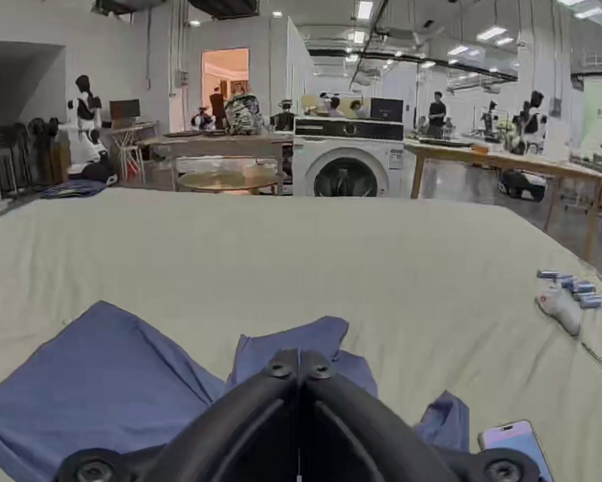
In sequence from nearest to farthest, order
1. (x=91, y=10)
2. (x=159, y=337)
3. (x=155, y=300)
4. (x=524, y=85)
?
1. (x=159, y=337)
2. (x=155, y=300)
3. (x=91, y=10)
4. (x=524, y=85)

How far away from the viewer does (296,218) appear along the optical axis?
2.900ft

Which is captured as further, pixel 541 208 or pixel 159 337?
pixel 541 208

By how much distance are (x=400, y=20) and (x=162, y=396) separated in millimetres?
10081

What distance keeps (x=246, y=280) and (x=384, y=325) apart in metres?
0.27

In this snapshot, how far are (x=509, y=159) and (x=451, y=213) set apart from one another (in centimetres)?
87.4

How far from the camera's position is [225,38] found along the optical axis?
5443mm

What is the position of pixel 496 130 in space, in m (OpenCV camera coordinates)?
(4.299, -2.343, 5.263)

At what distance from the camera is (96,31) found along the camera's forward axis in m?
3.68

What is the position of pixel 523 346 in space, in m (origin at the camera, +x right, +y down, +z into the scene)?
(0.356, 0.175, 0.371)

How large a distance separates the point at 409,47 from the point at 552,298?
30.419 ft

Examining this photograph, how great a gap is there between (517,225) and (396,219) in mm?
461

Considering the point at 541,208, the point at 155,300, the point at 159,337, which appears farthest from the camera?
the point at 541,208

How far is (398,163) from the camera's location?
4.901 ft

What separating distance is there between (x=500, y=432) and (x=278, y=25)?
7037 millimetres

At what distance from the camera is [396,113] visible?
7.35 m

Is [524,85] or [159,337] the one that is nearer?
[159,337]

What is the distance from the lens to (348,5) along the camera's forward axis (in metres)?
6.88

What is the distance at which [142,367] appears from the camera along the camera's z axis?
339mm

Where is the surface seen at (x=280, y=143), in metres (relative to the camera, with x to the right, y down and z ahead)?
(-0.118, -0.559, 1.638)

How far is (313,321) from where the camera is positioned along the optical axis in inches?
18.26

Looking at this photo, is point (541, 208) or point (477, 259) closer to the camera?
point (477, 259)

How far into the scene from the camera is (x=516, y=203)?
3340 mm
